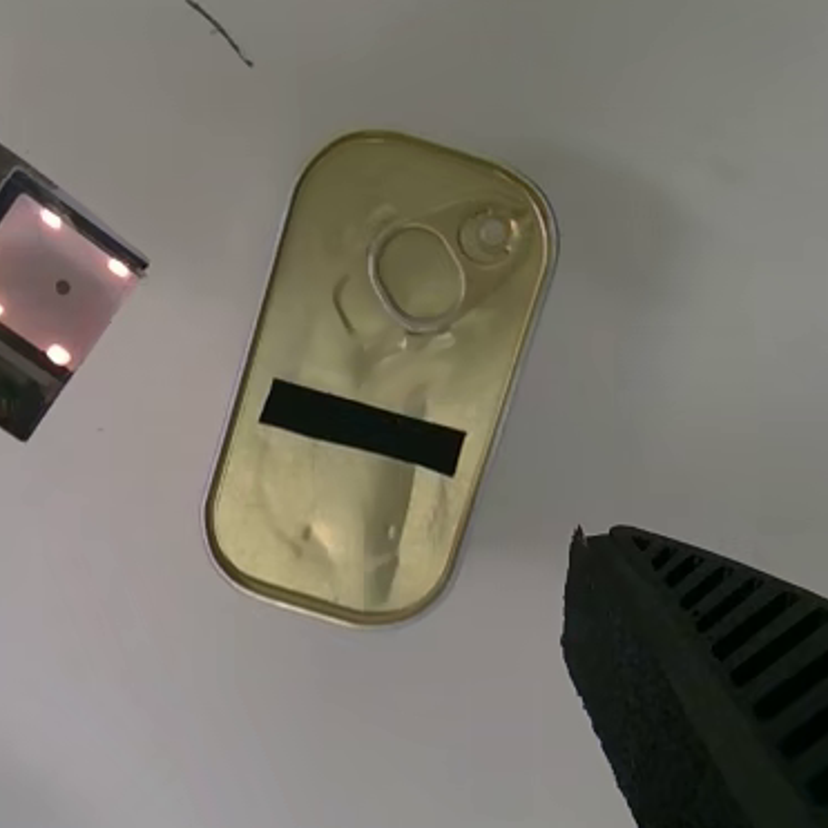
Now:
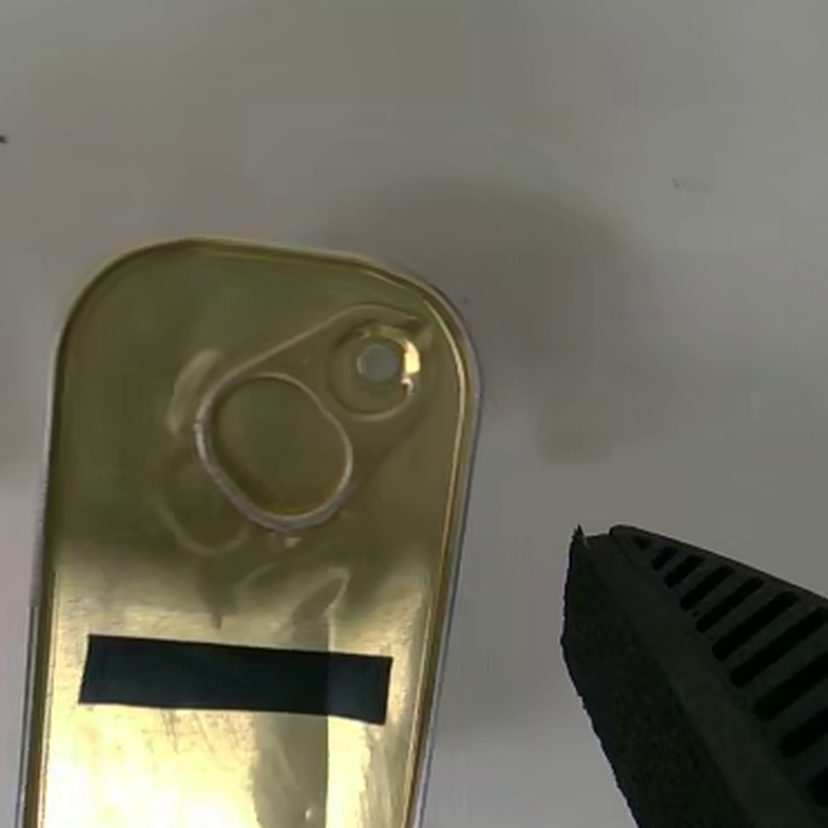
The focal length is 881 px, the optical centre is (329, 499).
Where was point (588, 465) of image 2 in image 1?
[623, 366]
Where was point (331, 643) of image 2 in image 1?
[427, 415]
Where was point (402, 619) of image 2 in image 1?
[478, 405]
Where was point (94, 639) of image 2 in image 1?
[276, 382]
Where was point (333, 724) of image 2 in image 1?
[419, 471]
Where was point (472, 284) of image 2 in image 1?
[560, 219]
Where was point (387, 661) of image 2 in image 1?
[462, 434]
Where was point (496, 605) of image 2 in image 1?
[538, 460]
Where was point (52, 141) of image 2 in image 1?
[284, 70]
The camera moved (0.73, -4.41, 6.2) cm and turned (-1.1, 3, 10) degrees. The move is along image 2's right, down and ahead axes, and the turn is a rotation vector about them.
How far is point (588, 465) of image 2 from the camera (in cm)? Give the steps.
Same point in image 1: (623, 366)
Lens distortion: small
With the camera's turn undone = (623, 366) rotated by (1.1, -3, -10) degrees = (545, 306)
Shift in y = 306 - 465 = -159 px
Pixels from centre = 306 - 499 = -193 px
Depth = (focal length · move down - pixels from centre · move ahead) / shift = (881 · (-4.41) - (-193) · 6.2) / (-159) = (-3885.21 - (-1196.6)) / (-159) = -2688.61 / (-159) = 16.9 cm
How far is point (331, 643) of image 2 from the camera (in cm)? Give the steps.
Same point in image 1: (427, 415)
Lens distortion: small
With the camera's turn undone = (427, 415) rotated by (1.1, -3, -10) degrees = (363, 387)
Shift in y = 387 - 643 = -256 px
Pixels from centre = 387 - 499 = -112 px
Depth = (focal length · move down - pixels from centre · move ahead) / shift = (881 · (-4.41) - (-112) · 6.2) / (-256) = (-3885.21 - (-694.4)) / (-256) = -3190.81 / (-256) = 12.5 cm
